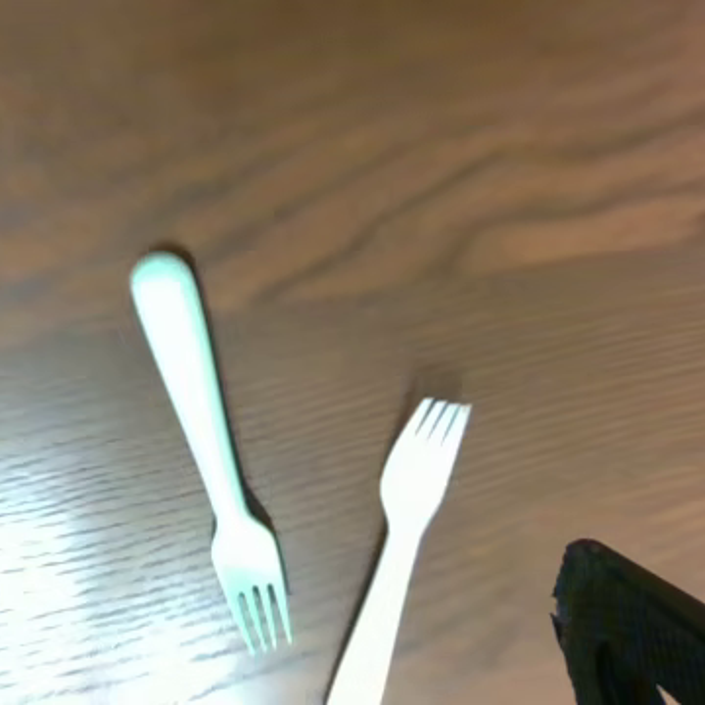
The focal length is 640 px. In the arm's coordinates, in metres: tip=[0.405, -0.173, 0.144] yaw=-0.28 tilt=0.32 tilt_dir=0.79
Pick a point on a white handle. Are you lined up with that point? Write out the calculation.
White handle: at (163, 281)
Going straight down, the gripper lands at: (209, 385)
Offset right in the image ≈ -0.015 m
Offset up in the image ≈ 0.039 m
Image right, in the arm's axes = (cos(yaw), sin(yaw)) = (cos(-0.28), sin(-0.28)) = (0.961, -0.276)
Image up, in the arm's axes = (-sin(yaw), cos(yaw)) = (0.276, 0.961)
Move = offset right * image right + offset up * image up = -0.015 * (0.961, -0.276) + 0.039 * (0.276, 0.961) = (-0.004, 0.042) m
Goal = tip + move = (0.405, -0.173) + (-0.004, 0.042) = (0.401, -0.131) m
Length of the move = sqrt((-0.004)^2 + 0.042^2) = 0.042 m
Lined up (within 0.02 m)? 0.042 >= 0.02, so no
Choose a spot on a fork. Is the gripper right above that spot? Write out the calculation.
Fork: at (245, 559)
Going straight down, the gripper lands at: (209, 385)
Offset right in the image ≈ 0.013 m
Offset up in the image ≈ -0.072 m
Image right, in the arm's axes = (cos(yaw), sin(yaw)) = (cos(-0.28), sin(-0.28)) = (0.961, -0.276)
Image up, in the arm's axes = (-sin(yaw), cos(yaw)) = (0.276, 0.961)
Move = offset right * image right + offset up * image up = 0.013 * (0.961, -0.276) + (-0.072) * (0.276, 0.961) = (-0.007, -0.073) m
Goal = tip + move = (0.405, -0.173) + (-0.007, -0.073) = (0.398, -0.246) m
Length of the move = sqrt((-0.007)^2 + (-0.073)^2) = 0.073 m
Lined up (within 0.02 m)? 0.073 >= 0.02, so no
